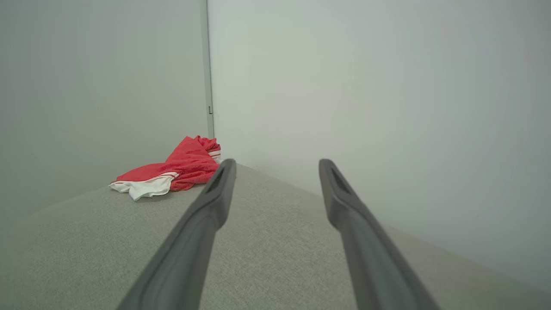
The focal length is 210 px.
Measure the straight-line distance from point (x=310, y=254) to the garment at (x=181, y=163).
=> Somewhere around 0.356 metres.
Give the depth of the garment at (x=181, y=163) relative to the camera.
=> Roughly 0.497 metres from the viewpoint.
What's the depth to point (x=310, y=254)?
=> 0.306 metres from the camera.
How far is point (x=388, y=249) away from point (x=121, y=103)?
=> They're about 0.881 metres apart.
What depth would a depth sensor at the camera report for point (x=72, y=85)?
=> It's roughly 0.602 metres from the lens.
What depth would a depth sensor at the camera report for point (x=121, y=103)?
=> Somewhere near 0.712 metres.
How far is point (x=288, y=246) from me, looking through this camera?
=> Close to 0.320 metres.
